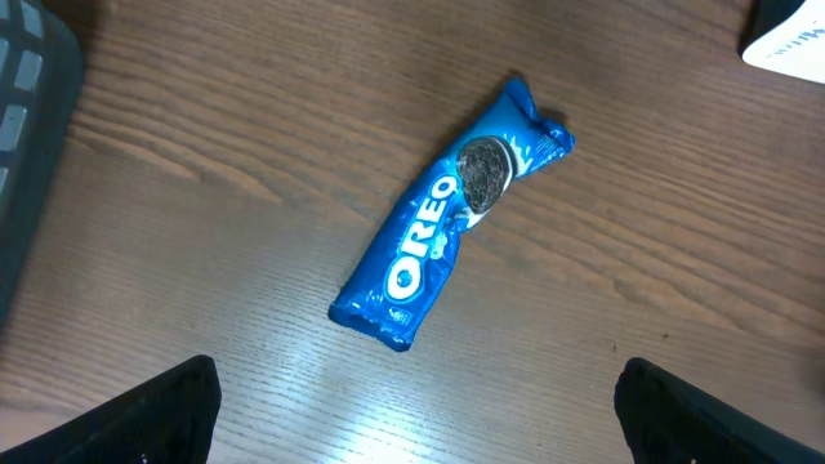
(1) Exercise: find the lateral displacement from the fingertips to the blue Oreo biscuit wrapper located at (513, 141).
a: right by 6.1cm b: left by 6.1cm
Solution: a
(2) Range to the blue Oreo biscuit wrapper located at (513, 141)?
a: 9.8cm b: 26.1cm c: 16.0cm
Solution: b
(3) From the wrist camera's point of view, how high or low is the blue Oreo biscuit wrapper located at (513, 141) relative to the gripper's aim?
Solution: Up by 0.9cm
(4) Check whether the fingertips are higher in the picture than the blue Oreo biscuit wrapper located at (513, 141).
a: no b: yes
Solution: a
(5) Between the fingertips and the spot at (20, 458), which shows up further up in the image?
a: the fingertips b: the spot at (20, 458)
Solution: a
